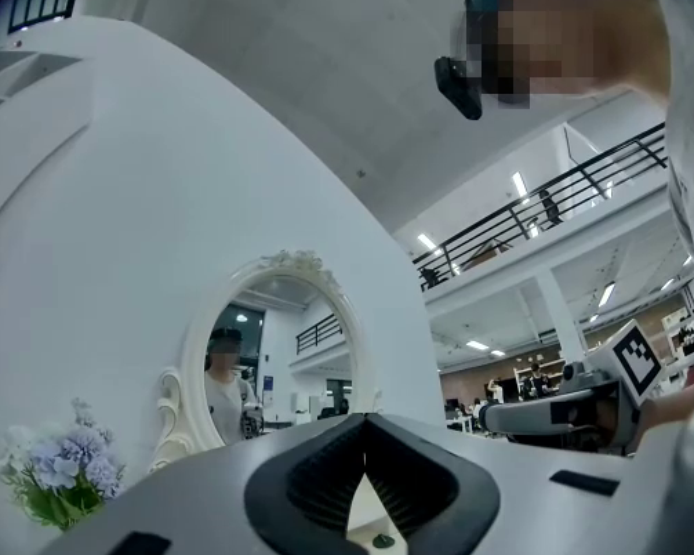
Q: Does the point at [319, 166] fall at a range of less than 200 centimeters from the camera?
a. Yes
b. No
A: a
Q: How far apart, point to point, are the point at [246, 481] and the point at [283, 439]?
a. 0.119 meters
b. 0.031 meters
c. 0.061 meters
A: b
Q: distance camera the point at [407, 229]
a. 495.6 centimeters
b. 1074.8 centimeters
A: a
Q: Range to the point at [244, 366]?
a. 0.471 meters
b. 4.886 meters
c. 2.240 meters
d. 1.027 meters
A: a
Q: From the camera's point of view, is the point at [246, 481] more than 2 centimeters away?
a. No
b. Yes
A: b
